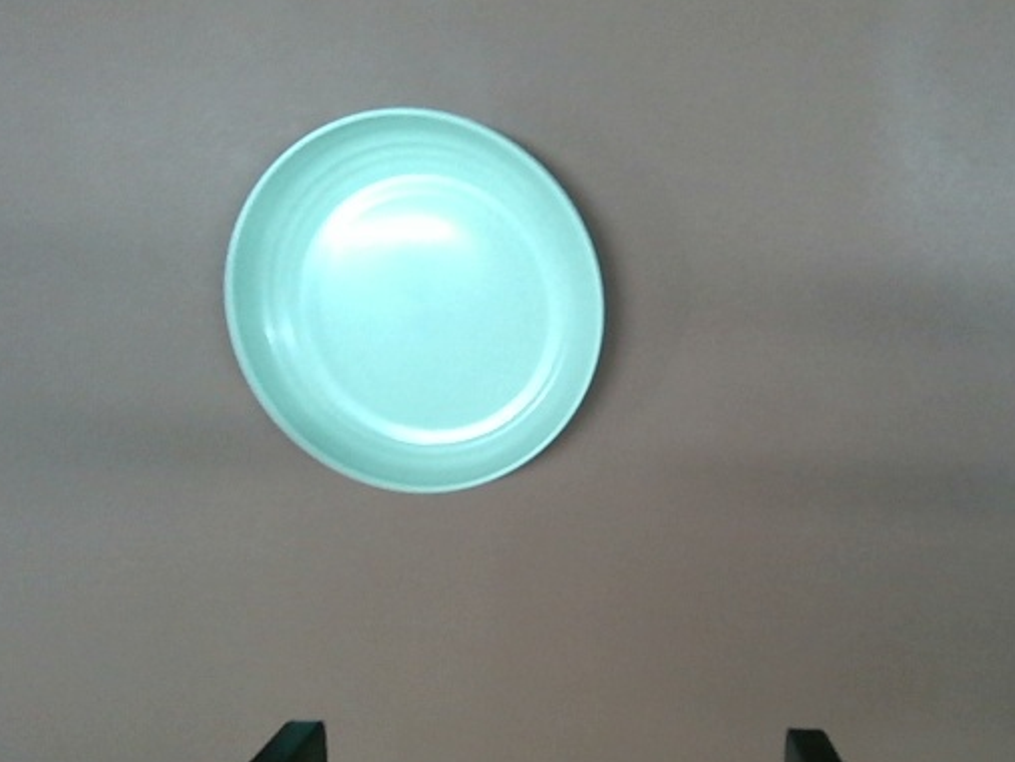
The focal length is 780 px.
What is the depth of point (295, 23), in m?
0.393
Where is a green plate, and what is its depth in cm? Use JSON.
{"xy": [414, 297], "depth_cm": 42.9}
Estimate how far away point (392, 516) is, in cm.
47.3
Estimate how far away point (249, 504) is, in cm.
47.1
